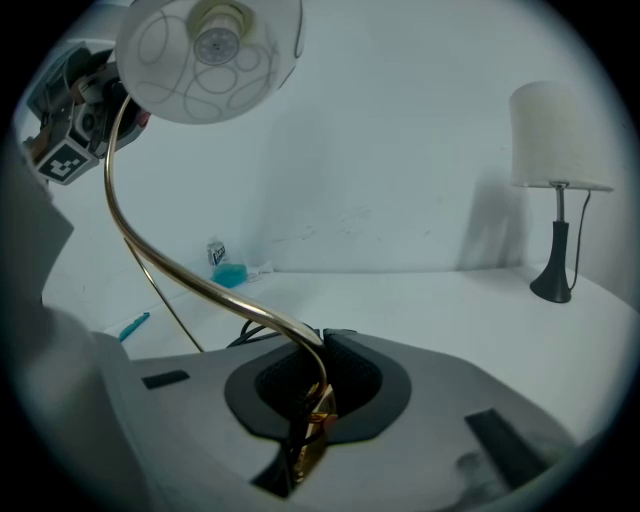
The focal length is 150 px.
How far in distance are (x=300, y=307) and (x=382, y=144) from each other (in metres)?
0.44

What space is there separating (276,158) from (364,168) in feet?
1.00

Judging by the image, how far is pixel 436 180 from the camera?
29.1 cm

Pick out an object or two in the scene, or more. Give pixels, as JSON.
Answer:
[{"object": "shade", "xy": [210, 45]}]

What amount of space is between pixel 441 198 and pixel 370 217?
0.617 feet

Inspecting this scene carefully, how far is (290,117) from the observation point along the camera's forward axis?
395mm

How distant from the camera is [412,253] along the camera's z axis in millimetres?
365

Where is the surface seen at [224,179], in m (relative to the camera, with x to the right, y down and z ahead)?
(-0.447, -0.350, 0.585)

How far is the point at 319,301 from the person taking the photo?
31.5 cm

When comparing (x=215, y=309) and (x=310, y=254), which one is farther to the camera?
(x=310, y=254)

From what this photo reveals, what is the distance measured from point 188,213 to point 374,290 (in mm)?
690

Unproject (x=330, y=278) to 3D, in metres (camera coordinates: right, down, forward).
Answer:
(0.027, 0.068, 0.433)

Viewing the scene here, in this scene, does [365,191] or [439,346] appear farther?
[365,191]

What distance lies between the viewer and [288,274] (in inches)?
21.00

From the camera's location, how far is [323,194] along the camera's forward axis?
426mm

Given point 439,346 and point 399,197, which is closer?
point 439,346

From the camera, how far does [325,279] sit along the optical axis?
434 millimetres

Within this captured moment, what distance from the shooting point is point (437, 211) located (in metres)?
0.31
